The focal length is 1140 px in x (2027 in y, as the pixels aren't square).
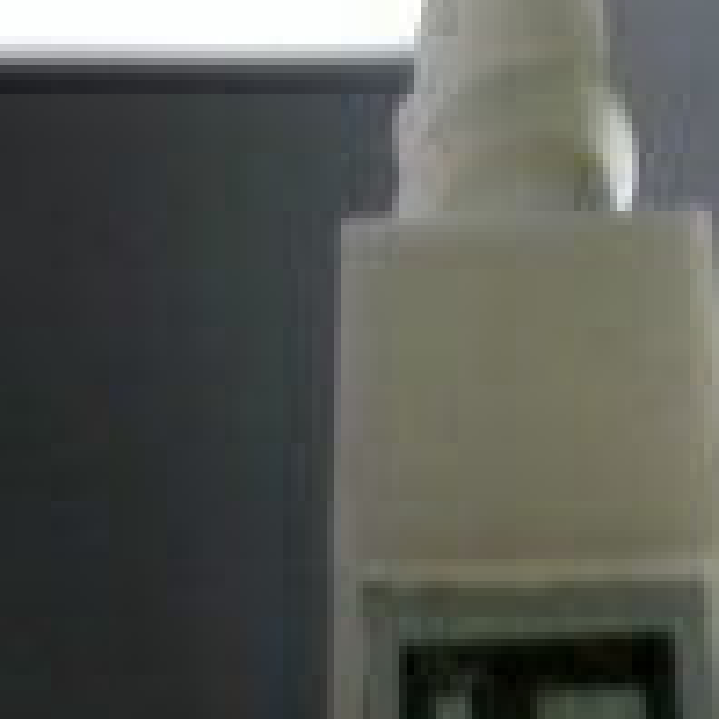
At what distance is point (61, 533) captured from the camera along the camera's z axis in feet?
1.048

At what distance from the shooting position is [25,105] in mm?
261

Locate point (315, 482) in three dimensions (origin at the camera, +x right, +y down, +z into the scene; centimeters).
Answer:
(-1.2, 1.9, 31.7)

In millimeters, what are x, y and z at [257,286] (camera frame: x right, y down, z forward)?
(-25, -10, 286)

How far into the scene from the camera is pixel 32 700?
0.349 metres

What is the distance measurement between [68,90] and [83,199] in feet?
0.057

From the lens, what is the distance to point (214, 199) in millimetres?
274

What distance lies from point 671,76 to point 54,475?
0.553 feet

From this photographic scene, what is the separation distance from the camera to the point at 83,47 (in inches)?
9.96

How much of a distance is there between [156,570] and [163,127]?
90 millimetres

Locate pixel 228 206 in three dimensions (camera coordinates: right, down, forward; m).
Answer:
(-0.031, -0.020, 0.276)

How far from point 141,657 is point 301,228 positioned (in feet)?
0.345

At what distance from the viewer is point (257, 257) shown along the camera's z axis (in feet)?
0.928

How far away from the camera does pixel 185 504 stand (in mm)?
318

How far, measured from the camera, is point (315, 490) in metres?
0.318

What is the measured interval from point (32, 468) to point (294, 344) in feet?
0.235

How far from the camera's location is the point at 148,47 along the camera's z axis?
0.832ft

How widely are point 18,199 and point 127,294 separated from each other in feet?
0.092
